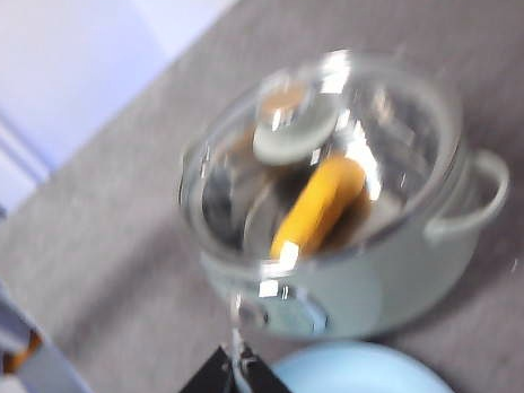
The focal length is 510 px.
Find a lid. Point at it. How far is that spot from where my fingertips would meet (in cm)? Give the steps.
Where the fingertips would meet: pixel (234, 357), depth ~ 13.4 cm
Lid: pixel (355, 158), depth ~ 50.5 cm
Ahead = object depth - fingertip depth = 50.5 - 13.4 = 37.1 cm
Right of the fingertips ~ 11.9 cm
Down from the fingertips ~ -12.6 cm
Total distance = sqrt(ahead**2 + right**2 + down**2) = sqrt(37.1**2 + 11.9**2 + (-12.6)**2) = 40.9 cm
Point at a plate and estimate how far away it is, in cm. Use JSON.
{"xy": [369, 391], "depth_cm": 41.9}
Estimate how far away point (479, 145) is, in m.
0.521
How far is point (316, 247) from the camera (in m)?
0.454
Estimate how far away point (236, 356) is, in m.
0.121
